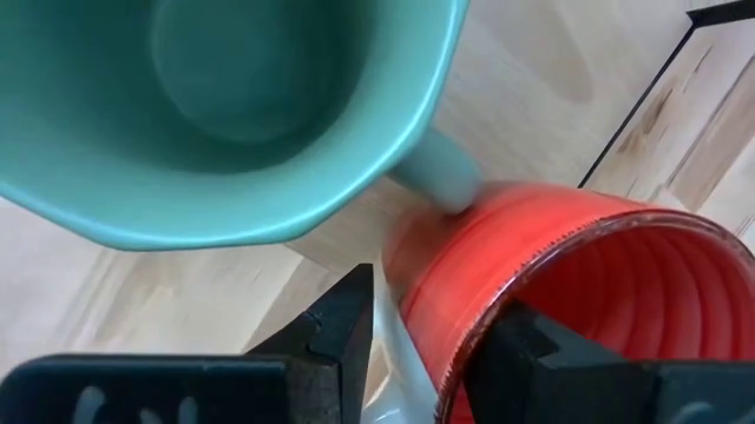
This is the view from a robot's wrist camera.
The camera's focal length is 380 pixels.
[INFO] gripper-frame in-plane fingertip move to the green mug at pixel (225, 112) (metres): left: 0.07, then up: 0.04
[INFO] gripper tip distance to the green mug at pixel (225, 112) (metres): 0.10
